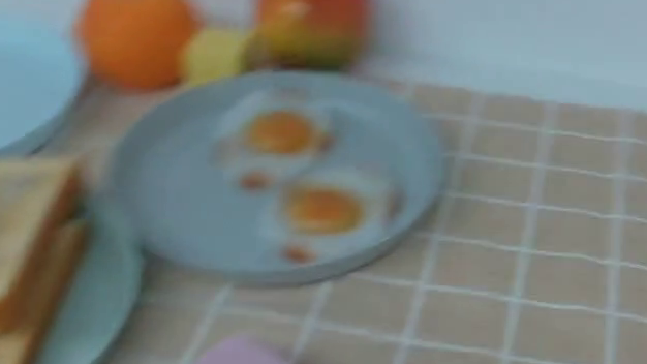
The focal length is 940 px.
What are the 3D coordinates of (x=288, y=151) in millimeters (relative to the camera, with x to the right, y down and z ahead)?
(-20, -18, 564)

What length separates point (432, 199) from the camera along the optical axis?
0.513 meters

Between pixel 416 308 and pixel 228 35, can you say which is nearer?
pixel 416 308

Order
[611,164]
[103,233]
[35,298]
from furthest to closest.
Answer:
[611,164] → [103,233] → [35,298]

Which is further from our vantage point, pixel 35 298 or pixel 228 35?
pixel 228 35

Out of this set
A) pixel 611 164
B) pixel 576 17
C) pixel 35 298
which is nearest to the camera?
pixel 35 298

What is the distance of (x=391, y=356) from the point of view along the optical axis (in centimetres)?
44.0

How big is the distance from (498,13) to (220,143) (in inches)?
8.07

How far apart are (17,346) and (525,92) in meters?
0.365

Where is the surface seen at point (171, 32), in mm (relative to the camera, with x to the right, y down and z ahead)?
(-96, -95, 615)

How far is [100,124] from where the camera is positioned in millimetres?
609

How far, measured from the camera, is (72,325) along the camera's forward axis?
460 mm

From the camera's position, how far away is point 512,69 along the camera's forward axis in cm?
64.3

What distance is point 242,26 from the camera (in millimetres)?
692

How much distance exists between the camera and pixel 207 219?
1.713ft

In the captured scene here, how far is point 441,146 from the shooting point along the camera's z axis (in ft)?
1.810

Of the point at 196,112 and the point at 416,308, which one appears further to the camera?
the point at 196,112

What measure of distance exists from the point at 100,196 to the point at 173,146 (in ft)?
0.186

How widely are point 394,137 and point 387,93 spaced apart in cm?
3.2

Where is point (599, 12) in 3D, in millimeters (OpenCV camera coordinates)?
(179, -110, 603)

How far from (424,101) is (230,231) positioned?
182 millimetres

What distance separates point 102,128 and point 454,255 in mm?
244

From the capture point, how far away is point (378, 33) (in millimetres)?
660
